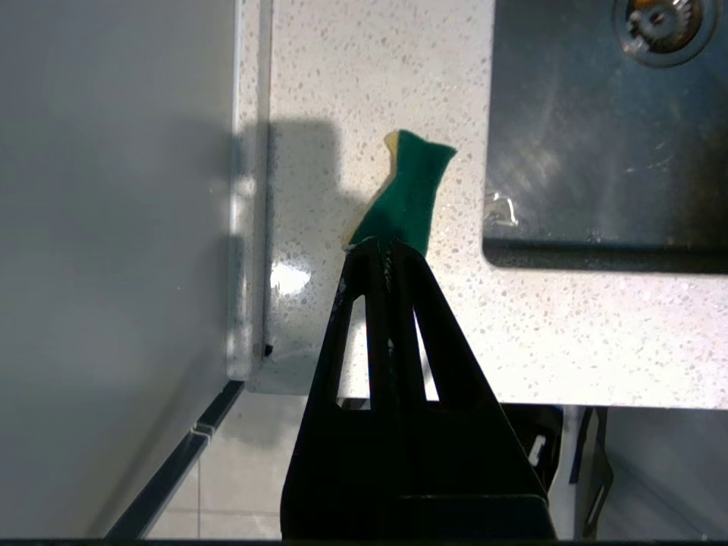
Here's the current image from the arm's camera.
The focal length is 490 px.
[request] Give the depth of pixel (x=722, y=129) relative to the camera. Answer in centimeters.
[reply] 57.0
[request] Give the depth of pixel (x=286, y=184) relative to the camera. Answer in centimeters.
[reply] 35.5
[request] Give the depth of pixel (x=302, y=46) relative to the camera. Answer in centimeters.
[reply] 35.3
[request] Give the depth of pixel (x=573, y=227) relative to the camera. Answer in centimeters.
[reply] 56.3
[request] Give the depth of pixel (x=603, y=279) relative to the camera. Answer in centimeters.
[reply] 36.1
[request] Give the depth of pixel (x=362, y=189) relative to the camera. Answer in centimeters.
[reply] 35.5
